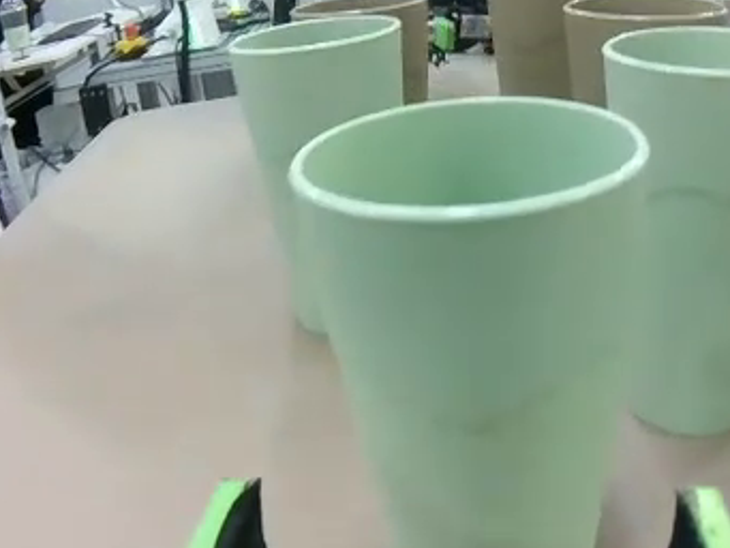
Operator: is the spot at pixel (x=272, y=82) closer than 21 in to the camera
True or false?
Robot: True.
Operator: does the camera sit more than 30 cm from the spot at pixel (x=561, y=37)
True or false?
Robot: True.
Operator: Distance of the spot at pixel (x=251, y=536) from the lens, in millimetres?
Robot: Roughly 123 mm.
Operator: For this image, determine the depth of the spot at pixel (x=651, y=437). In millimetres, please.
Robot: Depth: 313 mm.
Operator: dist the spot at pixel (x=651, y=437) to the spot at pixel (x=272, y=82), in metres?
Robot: Estimated: 0.237 m.
